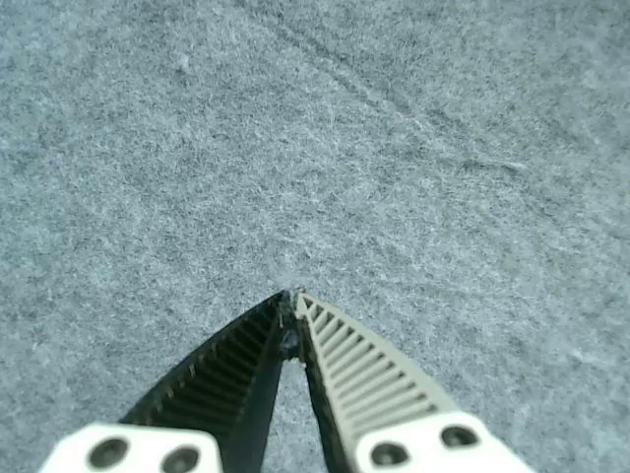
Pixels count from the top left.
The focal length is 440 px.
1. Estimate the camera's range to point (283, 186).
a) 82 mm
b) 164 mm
b
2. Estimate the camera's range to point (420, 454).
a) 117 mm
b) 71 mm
b
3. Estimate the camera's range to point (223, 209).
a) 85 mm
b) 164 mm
b
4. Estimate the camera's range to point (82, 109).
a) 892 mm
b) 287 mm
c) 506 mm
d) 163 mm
d
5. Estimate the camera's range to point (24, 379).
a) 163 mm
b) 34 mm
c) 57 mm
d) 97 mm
a
